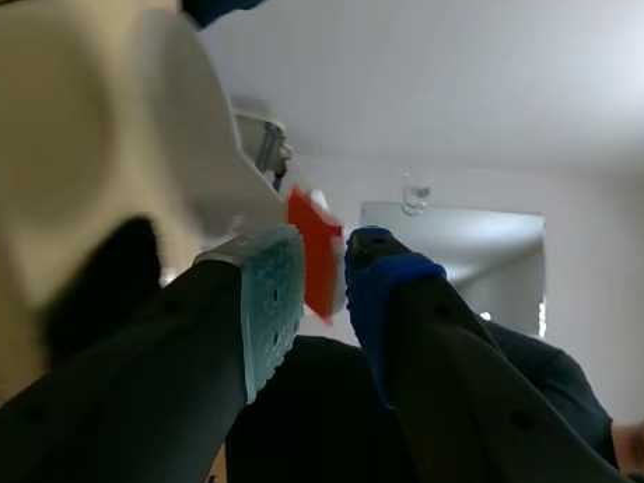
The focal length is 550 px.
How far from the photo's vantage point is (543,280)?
2.448m

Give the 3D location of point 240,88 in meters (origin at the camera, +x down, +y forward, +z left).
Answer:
(-0.569, 2.066, 0.301)

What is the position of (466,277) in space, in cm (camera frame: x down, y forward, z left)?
(19.9, 293.8, -79.3)

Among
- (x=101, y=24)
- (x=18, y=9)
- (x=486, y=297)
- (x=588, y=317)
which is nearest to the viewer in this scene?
(x=18, y=9)

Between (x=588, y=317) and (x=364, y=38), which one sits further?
(x=588, y=317)

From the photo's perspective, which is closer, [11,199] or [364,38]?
[11,199]

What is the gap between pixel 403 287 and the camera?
0.097 metres

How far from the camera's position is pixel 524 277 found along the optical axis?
2.610m

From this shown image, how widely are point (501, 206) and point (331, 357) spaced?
5.538 ft

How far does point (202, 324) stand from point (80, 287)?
0.354ft

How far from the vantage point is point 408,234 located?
8.942 ft

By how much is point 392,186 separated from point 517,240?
2.218 ft

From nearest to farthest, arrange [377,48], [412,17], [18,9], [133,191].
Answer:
[18,9] → [133,191] → [412,17] → [377,48]

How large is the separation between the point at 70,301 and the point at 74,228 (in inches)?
0.87

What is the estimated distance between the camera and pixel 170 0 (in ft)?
1.639

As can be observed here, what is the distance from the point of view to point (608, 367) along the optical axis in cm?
234.8

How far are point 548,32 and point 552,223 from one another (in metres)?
1.206

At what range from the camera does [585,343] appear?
7.798 feet

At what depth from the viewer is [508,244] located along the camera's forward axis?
266.9 cm

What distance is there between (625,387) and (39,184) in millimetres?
2684

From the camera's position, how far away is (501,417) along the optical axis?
0.211 ft

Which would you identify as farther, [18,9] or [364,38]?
[364,38]

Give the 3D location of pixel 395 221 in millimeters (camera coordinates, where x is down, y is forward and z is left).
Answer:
(-96, 2672, -364)
